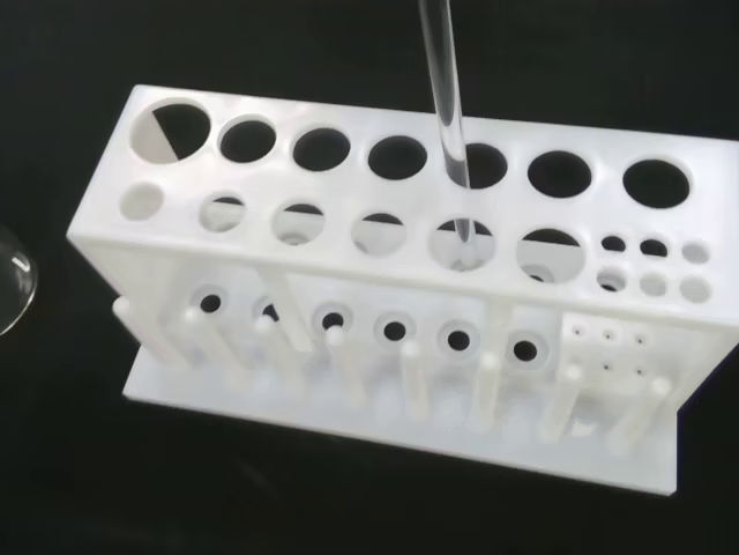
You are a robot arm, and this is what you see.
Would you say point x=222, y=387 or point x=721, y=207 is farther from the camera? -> point x=222, y=387
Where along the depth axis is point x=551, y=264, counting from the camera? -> ~12.6 inches
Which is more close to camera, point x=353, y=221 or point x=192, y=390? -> point x=353, y=221
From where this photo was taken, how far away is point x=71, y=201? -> ~14.5 inches
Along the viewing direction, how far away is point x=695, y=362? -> ~9.6 inches
